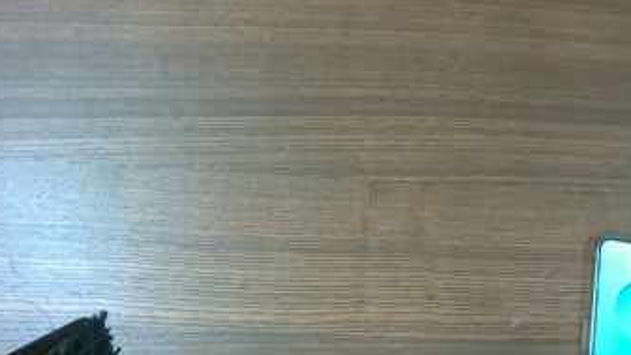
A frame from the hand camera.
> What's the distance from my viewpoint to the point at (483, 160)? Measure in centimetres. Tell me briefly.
About 42.6 centimeters from the camera.
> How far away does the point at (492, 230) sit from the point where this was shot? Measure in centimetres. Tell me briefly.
Its depth is about 41.5 centimeters.
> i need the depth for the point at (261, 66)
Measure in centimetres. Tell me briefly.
Roughly 44.4 centimeters from the viewpoint.
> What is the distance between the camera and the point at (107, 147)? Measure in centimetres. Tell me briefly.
Depth: 43.5 centimeters.
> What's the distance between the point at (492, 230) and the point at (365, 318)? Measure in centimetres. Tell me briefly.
Estimated: 10.6 centimeters.
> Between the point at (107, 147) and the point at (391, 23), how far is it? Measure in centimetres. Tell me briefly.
21.7 centimeters or so.
